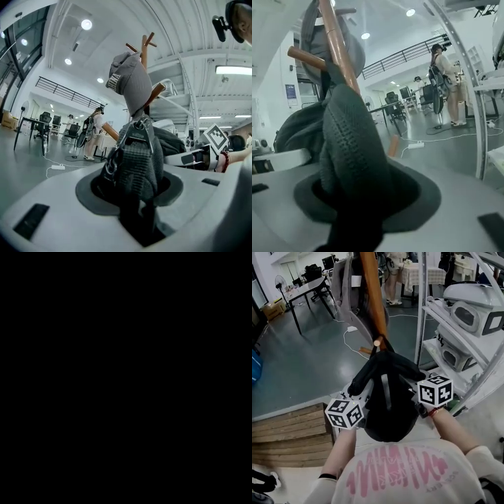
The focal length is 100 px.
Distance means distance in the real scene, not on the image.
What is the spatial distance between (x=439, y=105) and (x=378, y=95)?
4050mm

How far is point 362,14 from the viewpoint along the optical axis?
2.704 metres

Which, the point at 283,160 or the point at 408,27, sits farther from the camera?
the point at 408,27

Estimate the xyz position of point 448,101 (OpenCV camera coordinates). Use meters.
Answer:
(1.211, -0.362, 1.570)

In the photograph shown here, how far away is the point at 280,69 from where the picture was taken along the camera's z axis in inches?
72.97

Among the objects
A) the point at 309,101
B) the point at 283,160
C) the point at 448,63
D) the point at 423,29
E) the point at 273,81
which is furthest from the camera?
the point at 423,29

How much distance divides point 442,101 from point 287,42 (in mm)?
4616

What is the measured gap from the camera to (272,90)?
5.659ft

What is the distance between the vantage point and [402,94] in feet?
14.056

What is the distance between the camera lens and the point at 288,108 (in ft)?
7.047

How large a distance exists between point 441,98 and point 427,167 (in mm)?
1100

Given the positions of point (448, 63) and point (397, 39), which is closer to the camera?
point (448, 63)

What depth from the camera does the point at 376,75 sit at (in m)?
5.082

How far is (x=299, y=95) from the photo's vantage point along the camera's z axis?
247.3 cm

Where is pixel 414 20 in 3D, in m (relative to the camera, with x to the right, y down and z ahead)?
(2.065, -5.173, 3.421)

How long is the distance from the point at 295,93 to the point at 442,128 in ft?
12.441

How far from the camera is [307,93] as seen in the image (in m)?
3.139

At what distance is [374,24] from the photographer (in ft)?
11.196

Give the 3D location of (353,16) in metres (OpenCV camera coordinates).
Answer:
(-0.887, -4.414, 2.685)

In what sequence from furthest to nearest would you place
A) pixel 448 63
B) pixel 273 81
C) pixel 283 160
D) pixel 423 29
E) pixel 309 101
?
pixel 423 29
pixel 309 101
pixel 273 81
pixel 448 63
pixel 283 160

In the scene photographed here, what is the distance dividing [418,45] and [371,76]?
3.094 m

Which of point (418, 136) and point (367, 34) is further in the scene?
point (367, 34)

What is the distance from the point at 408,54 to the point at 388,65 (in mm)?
1213
